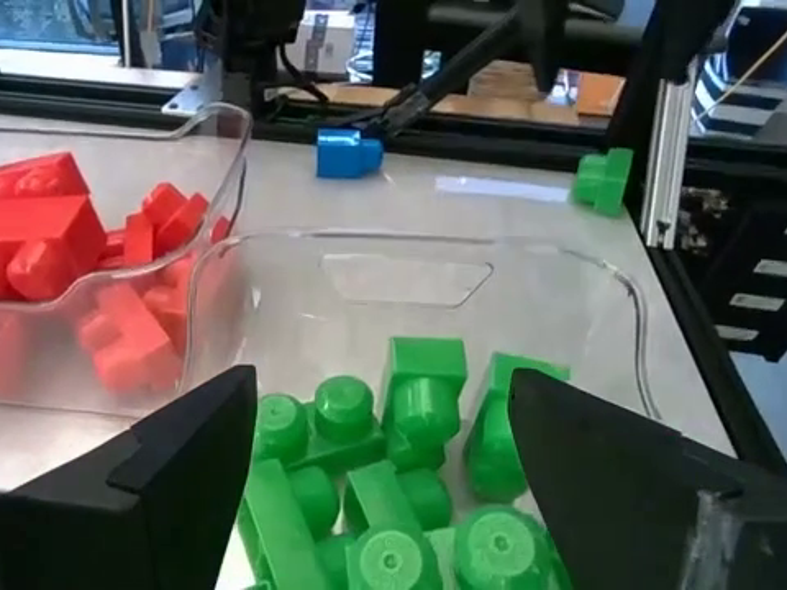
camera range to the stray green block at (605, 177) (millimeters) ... 433
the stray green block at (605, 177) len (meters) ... 0.053
